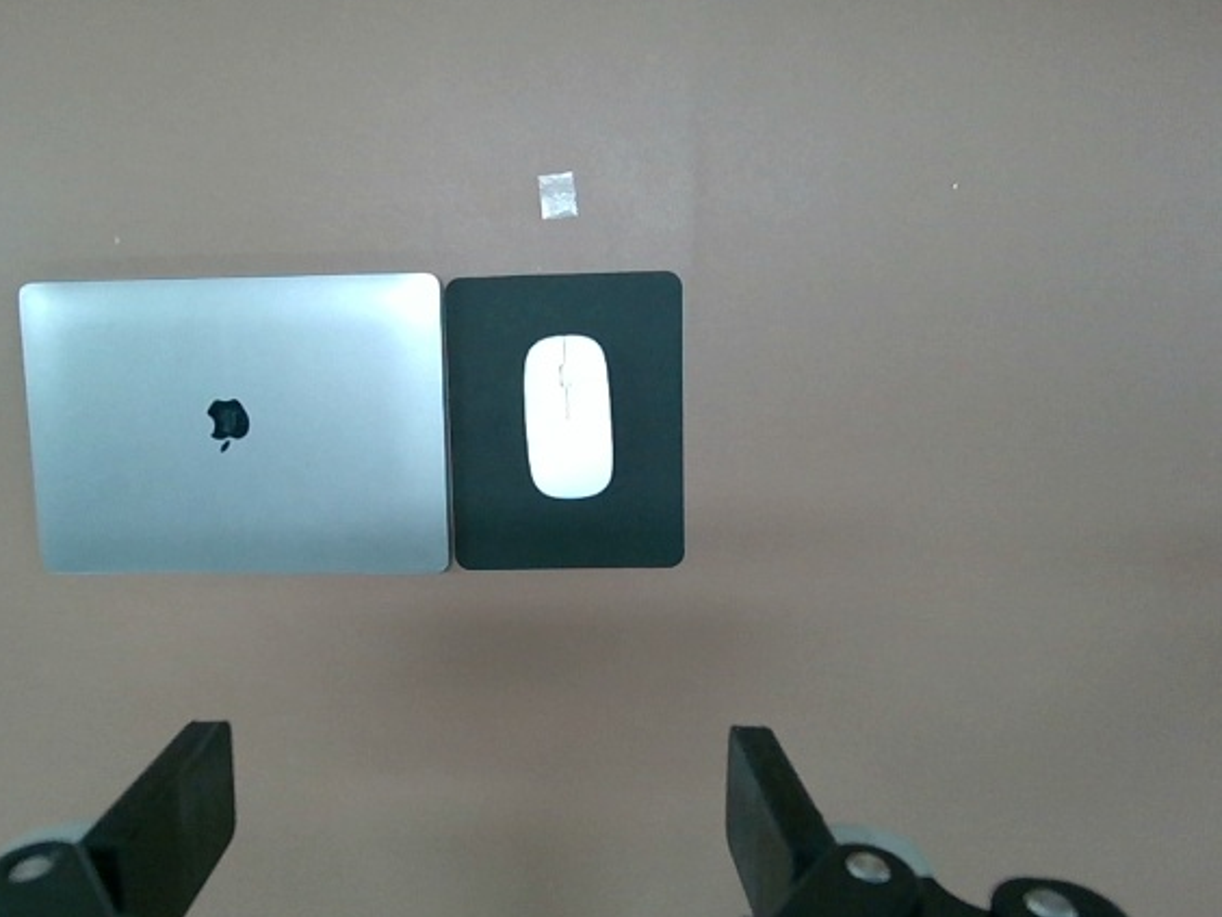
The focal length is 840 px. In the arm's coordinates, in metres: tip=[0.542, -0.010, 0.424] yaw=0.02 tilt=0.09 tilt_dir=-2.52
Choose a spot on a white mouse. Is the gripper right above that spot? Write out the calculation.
White mouse: at (564, 365)
Going straight down, the gripper lands at: (566, 431)
Offset right in the image ≈ -0.001 m
Offset up in the image ≈ 0.047 m
Image right, in the arm's axes = (cos(yaw), sin(yaw)) = (cos(0.02), sin(0.02)) = (1.000, 0.020)
Image up, in the arm's axes = (-sin(yaw), cos(yaw)) = (-0.020, 1.000)
Move = offset right × image right + offset up × image up = -0.001 × (1.000, 0.020) + 0.047 × (-0.020, 1.000) = (-0.002, 0.047) m
Goal = tip + move = (0.542, -0.010) + (-0.002, 0.047) = (0.540, 0.037) m
Distance to move = √((-0.002)² + 0.047²) = 0.047 m
Lined up (within 0.02 m)? 0.047 ≥ 0.02, so no
